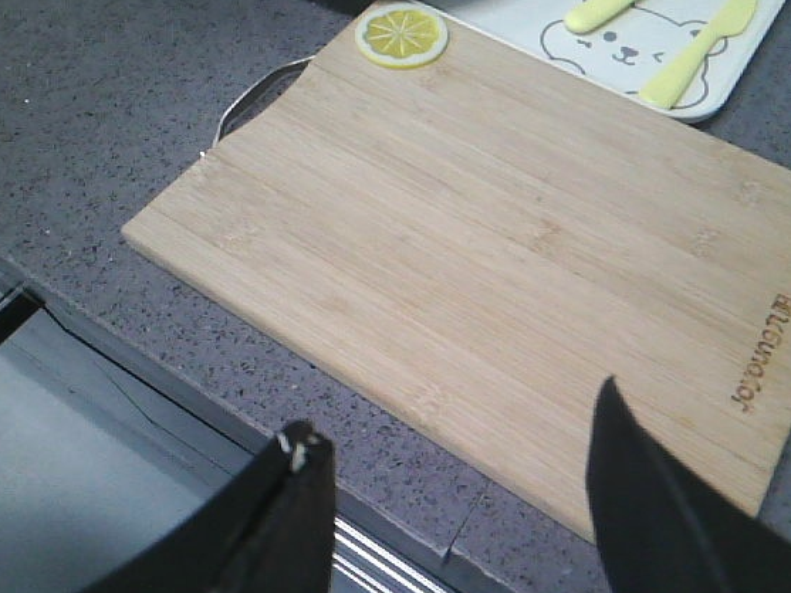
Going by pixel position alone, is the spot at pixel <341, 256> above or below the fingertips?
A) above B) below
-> A)
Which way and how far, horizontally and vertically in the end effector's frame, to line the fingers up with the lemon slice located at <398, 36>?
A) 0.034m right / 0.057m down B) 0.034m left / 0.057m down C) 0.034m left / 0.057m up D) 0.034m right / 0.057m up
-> C)
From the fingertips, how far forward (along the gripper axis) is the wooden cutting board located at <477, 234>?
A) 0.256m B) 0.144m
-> A)
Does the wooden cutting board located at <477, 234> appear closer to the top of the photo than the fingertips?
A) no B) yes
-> B)
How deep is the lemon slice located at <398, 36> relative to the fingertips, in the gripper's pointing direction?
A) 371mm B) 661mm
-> A)
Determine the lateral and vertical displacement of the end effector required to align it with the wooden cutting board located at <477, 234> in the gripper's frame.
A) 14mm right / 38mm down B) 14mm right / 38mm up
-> A)
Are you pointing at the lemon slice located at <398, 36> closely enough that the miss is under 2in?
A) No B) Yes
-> A)
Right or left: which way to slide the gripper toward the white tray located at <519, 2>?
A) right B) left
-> A)
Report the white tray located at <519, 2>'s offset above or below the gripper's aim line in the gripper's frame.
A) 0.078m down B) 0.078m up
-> B)
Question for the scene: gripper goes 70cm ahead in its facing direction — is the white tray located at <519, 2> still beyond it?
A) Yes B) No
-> B)
